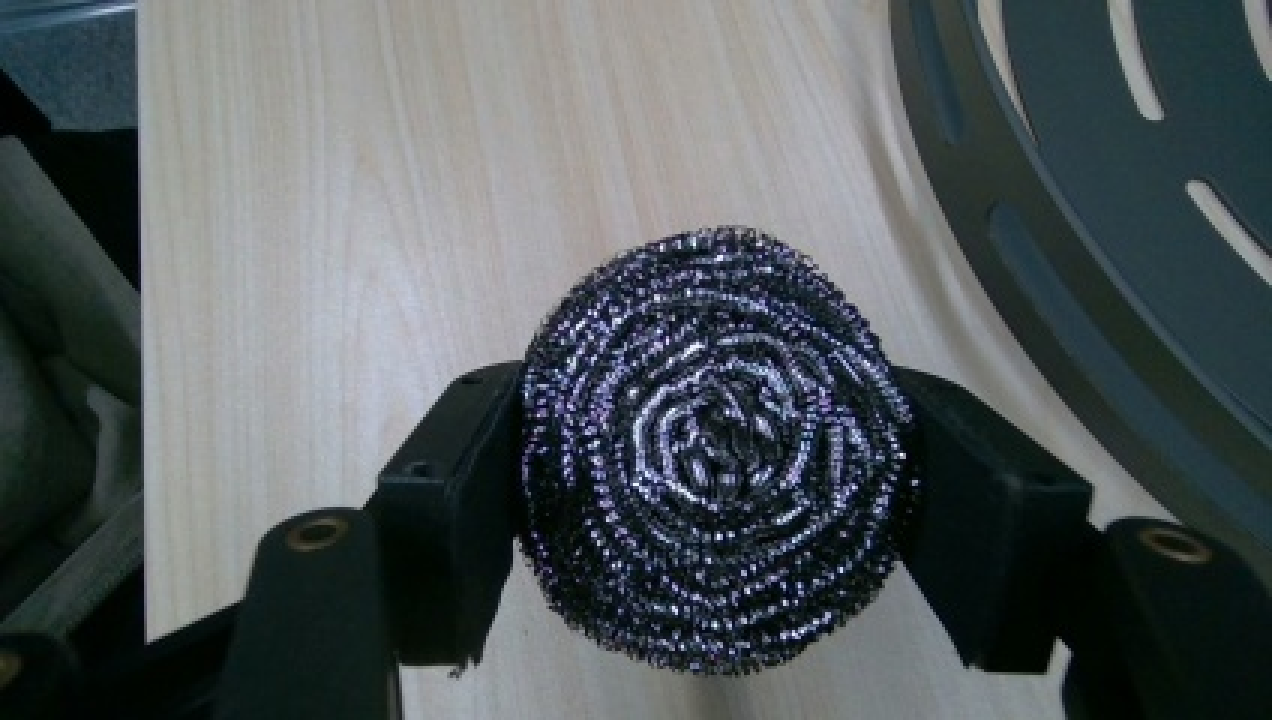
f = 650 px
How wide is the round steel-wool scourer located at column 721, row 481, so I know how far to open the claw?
4.4 centimeters
